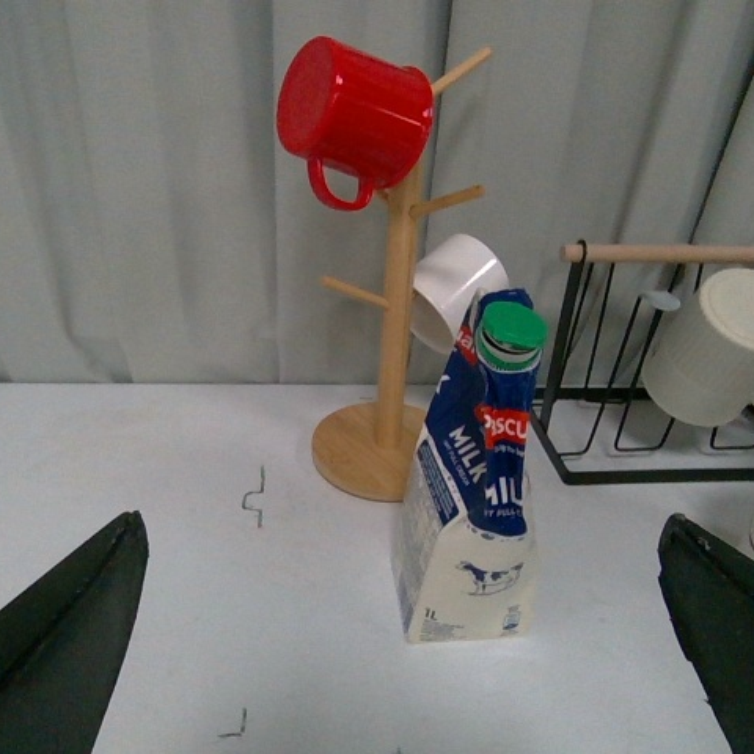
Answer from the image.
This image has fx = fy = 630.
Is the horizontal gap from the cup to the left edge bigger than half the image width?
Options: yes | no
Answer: yes
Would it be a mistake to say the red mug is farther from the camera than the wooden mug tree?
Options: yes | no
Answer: yes
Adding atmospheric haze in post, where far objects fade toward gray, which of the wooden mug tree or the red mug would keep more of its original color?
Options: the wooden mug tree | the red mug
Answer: the red mug
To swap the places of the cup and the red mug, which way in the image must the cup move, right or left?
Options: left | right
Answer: left
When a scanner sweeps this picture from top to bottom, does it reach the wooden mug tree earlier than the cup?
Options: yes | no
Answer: no
